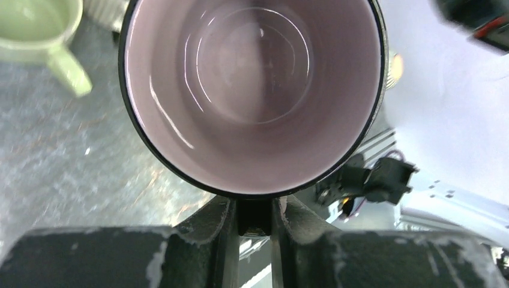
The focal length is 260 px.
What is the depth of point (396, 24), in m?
0.694
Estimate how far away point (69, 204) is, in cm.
27.8
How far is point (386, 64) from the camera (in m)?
0.086
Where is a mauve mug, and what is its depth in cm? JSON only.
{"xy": [252, 90], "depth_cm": 13.6}
